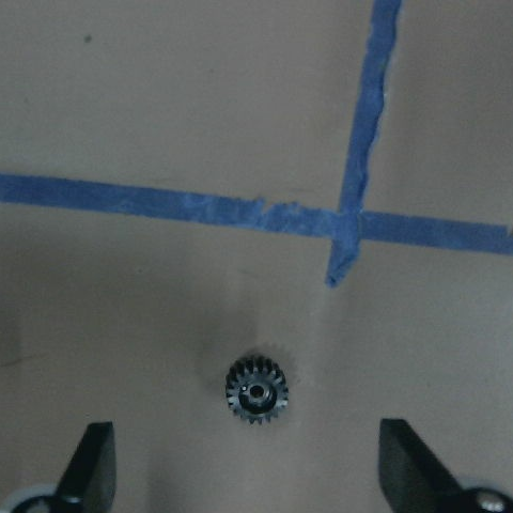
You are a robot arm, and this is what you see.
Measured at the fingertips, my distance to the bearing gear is 2 centimetres.
